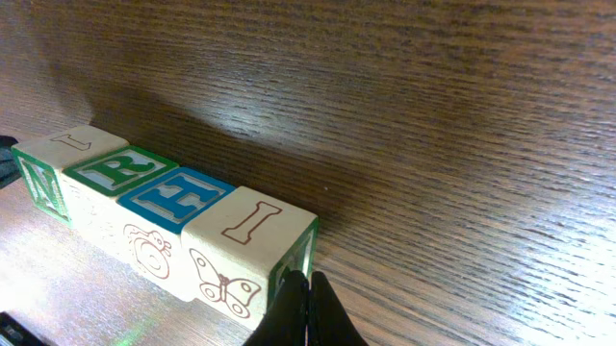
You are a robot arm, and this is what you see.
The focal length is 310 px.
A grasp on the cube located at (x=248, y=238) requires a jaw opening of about 4.1 centimeters.
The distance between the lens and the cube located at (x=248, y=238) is 8.8 centimeters.
